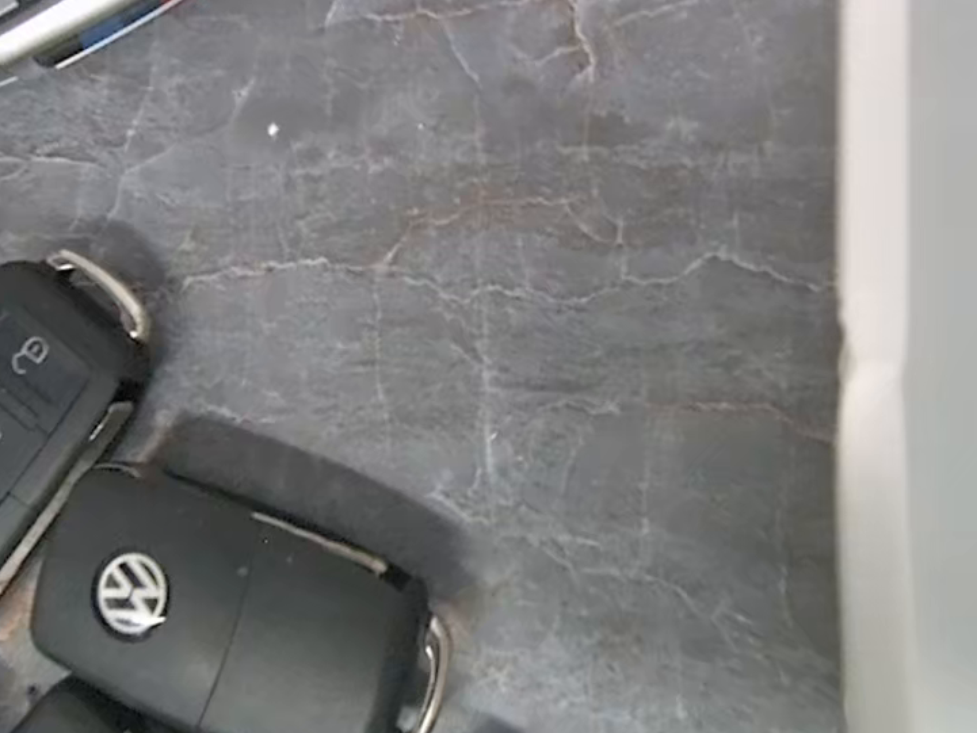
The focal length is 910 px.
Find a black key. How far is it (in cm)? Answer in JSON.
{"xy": [245, 627], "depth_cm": 14.4}
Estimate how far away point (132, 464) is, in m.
0.16
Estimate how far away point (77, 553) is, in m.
0.15
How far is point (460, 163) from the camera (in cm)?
16.2
